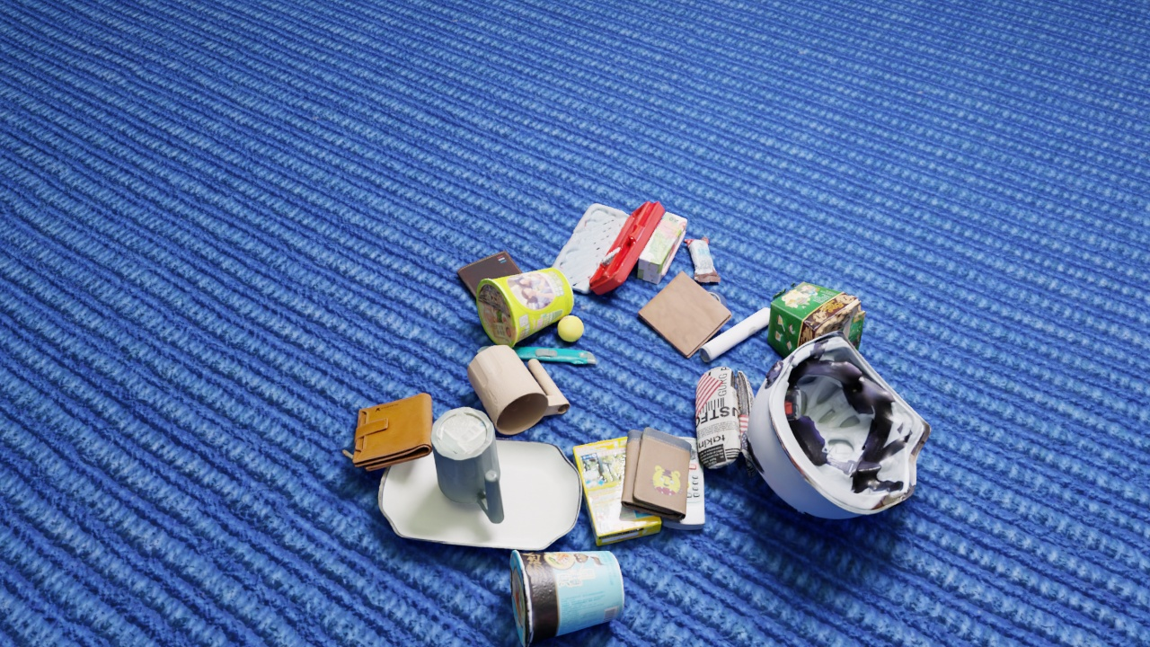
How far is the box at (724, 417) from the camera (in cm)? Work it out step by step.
Edge pixels: (721, 366), (721, 468)
True size ~ 14.3 cm
Apparent size = 468 - 366 = 102 px
Focal length ~ 820 px
Depth = focal length * true size / apparent size = 820 * 14.3 / 102 = 115.0 cm
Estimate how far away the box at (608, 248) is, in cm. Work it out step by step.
Edge pixels: (649, 201), (593, 292)
True size ~ 17.9 cm
Apparent size = sqrt((649 - 593)**2 + (292 - 201)**2) = 107 px
Depth = focal length * true size / apparent size = 820 * 17.9 / 107 = 137.2 cm
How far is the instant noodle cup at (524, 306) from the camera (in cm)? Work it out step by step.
Edge pixels: (476, 304), (573, 304)
True size ~ 15.0 cm
Apparent size = 573 - 476 = 97 px
Depth = focal length * true size / apparent size = 820 * 15.0 / 97 = 126.8 cm
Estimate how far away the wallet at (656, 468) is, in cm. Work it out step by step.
Edge pixels: (656, 429), (656, 514)
True size ~ 11.2 cm
Apparent size = 514 - 429 = 85 px
Depth = focal length * true size / apparent size = 820 * 11.2 / 85 = 108.0 cm
